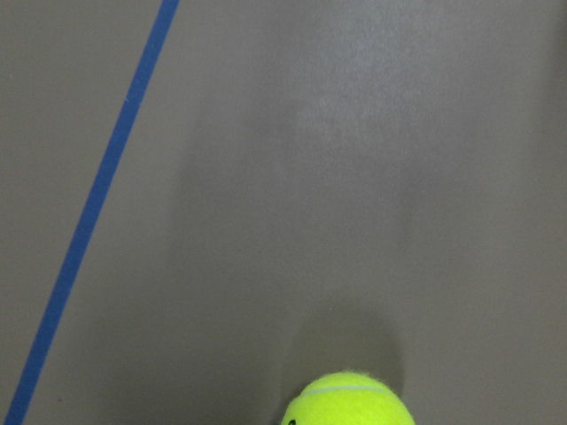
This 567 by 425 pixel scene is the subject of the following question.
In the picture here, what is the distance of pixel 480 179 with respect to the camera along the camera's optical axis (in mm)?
225

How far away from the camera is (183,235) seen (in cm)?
21.7

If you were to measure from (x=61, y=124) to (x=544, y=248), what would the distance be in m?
0.271

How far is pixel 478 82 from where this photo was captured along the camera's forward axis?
0.228 metres

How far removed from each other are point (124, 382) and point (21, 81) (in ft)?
0.553

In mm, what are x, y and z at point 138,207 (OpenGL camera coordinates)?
(-77, 2, -217)

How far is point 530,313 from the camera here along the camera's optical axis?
0.222m

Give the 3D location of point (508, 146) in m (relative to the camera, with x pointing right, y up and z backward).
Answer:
(0.125, 0.036, -0.227)

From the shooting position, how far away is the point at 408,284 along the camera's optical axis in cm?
22.0

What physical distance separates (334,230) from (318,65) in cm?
9.1

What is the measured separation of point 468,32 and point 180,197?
0.185 meters

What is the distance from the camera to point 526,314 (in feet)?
0.729

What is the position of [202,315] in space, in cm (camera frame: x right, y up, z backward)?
(-4.3, -5.5, -21.5)

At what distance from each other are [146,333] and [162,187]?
3.03 inches

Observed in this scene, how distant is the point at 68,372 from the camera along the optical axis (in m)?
0.210

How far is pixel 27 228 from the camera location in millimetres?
214

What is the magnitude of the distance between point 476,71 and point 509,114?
3.1 cm

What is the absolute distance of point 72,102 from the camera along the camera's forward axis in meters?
0.219
